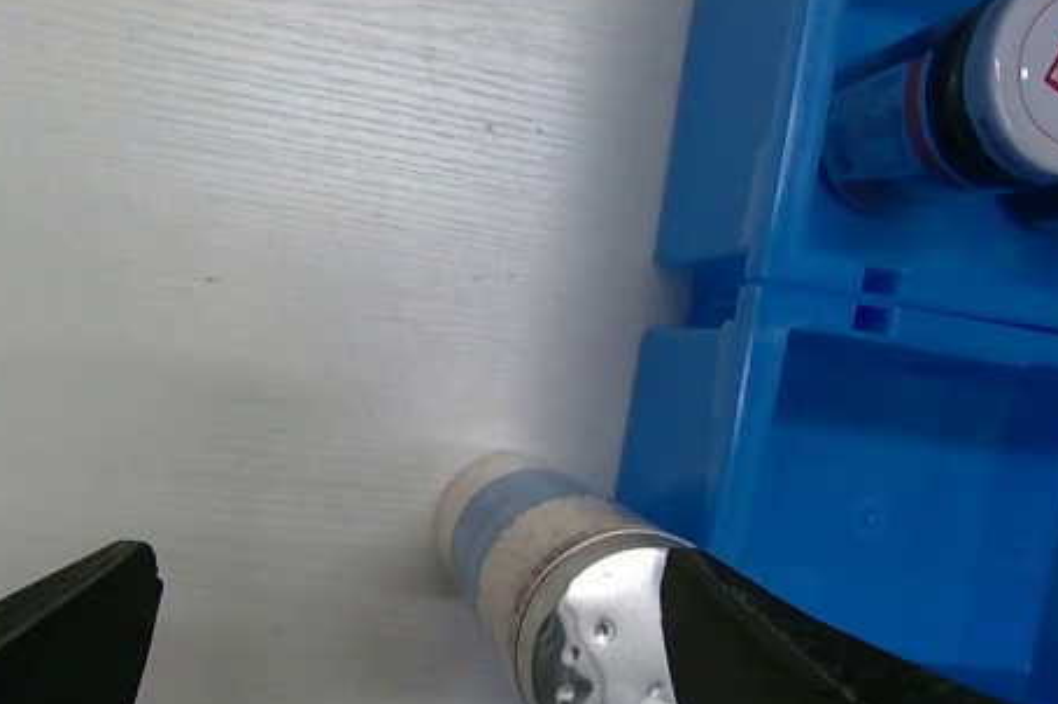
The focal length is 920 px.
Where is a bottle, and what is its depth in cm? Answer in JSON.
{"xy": [1042, 87], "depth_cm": 26.3}
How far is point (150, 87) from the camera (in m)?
0.32
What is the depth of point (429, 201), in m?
0.34
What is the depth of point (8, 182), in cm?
31.6
